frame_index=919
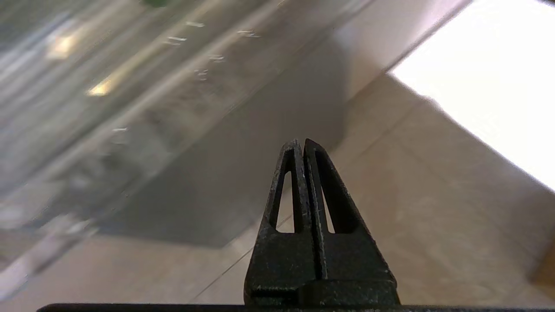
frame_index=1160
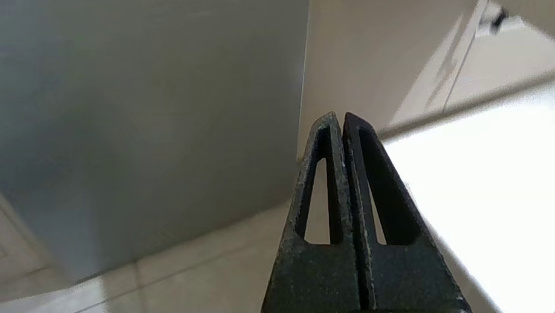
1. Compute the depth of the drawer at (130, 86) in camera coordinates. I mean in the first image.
389mm from the camera.
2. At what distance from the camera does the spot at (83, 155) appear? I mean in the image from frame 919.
I'd say 390mm.
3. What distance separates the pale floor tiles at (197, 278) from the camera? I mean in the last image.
That's 1099mm.
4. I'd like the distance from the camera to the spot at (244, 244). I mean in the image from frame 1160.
Approximately 1165mm.
